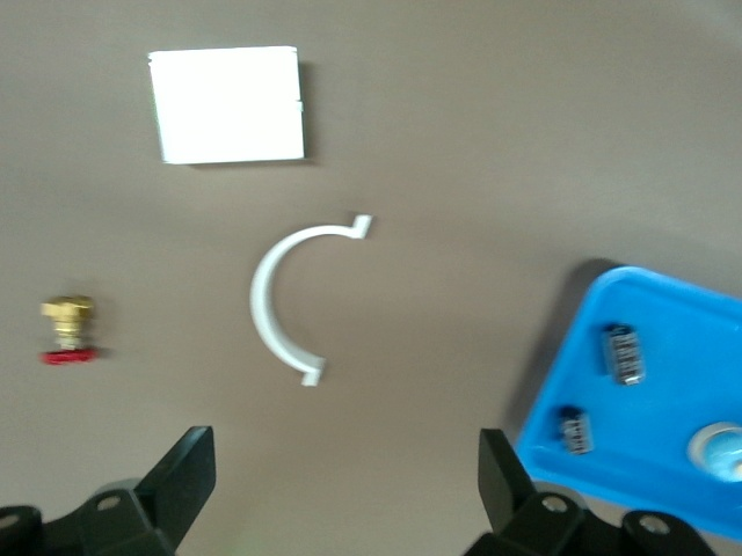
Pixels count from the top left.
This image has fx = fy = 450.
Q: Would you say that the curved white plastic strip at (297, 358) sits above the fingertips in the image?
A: Yes.
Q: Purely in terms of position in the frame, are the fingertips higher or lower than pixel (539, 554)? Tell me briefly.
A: The fingertips are higher in the frame.
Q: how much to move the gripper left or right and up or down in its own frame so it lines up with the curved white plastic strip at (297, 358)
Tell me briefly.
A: You'd move 0.075m to the left and 0.049m down.
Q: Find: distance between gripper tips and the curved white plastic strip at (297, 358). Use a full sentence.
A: From the end effector fingertips to the curved white plastic strip at (297, 358) it is 0.337m.
